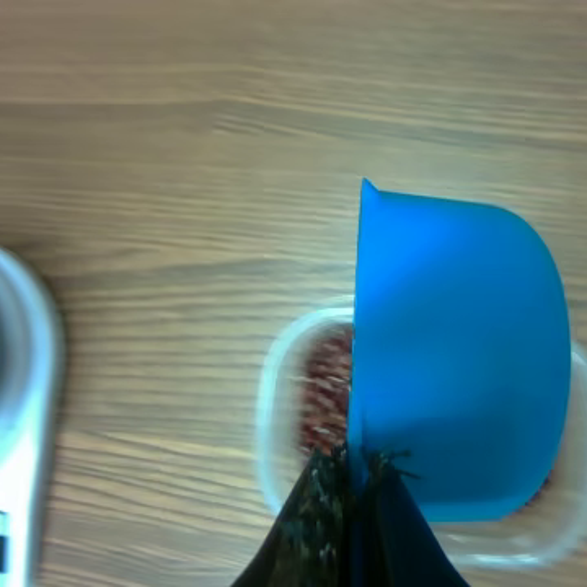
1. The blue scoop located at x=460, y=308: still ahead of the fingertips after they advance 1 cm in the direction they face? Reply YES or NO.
YES.
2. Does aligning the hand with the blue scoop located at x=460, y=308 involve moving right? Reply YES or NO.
YES.
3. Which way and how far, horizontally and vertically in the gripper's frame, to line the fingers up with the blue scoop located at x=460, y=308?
1.9 cm to the right and 2.4 cm up.
